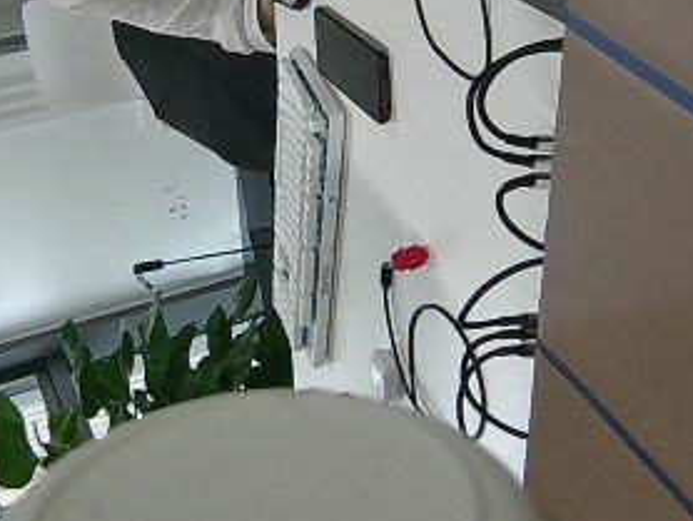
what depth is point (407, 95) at 104.9 centimetres.
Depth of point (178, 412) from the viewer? 12.9 centimetres.
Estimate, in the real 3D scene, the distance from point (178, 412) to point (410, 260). 98.6 centimetres.
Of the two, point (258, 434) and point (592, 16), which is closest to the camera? Point (258, 434).
